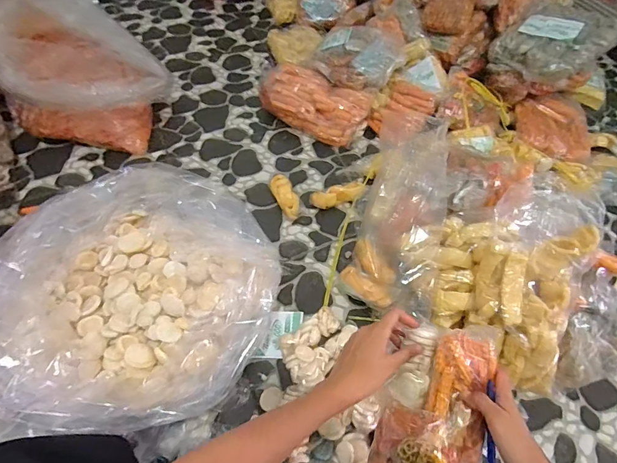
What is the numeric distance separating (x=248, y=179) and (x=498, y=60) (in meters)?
0.710

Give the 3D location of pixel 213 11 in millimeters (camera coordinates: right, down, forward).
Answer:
(-314, -744, 1320)

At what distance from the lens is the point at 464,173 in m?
0.699

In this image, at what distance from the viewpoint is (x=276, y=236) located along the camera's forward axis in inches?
33.38

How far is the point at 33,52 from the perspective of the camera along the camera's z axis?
0.981 m

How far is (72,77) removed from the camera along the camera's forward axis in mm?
966

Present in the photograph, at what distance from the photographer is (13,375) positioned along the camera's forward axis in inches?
17.31

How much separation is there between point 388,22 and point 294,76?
30.4 centimetres

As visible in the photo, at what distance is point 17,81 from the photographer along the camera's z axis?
0.881 m

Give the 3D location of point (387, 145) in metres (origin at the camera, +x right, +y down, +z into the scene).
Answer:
(0.172, -0.185, 0.808)

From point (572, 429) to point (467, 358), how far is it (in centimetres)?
38.1

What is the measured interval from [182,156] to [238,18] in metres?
0.621

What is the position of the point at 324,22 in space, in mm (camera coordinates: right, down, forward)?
(55, -676, 1228)

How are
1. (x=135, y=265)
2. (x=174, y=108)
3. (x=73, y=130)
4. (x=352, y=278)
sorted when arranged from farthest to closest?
(x=174, y=108) → (x=73, y=130) → (x=352, y=278) → (x=135, y=265)

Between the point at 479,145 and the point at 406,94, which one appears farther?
the point at 406,94

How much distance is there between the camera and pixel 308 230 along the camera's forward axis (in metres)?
0.858

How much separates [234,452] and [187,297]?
1.055ft

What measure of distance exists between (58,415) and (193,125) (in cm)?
76.8

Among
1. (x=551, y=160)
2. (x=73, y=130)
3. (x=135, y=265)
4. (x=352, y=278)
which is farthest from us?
(x=73, y=130)

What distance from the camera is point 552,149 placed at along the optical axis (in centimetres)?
89.6

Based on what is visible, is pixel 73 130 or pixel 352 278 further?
pixel 73 130

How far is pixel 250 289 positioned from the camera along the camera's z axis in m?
0.625

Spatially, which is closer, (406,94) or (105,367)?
(105,367)
